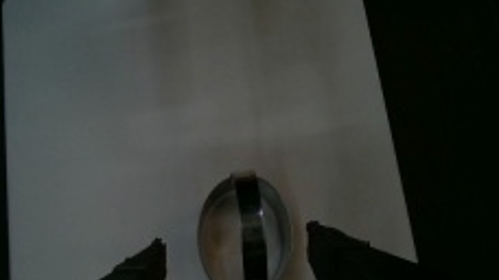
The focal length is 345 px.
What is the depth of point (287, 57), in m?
0.277
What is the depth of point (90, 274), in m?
0.247
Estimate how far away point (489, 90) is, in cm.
28.0
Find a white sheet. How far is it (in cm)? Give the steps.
Pixel: (169, 108)
Edges: (10, 215), (404, 202)
Apparent span = √((404 − 10)² + (215 − 202)²) = 394 px
Real span ≈ 29.6 cm
Depth = focal length × real span / apparent span = 345 × 29.6 / 394 = 25.9 cm
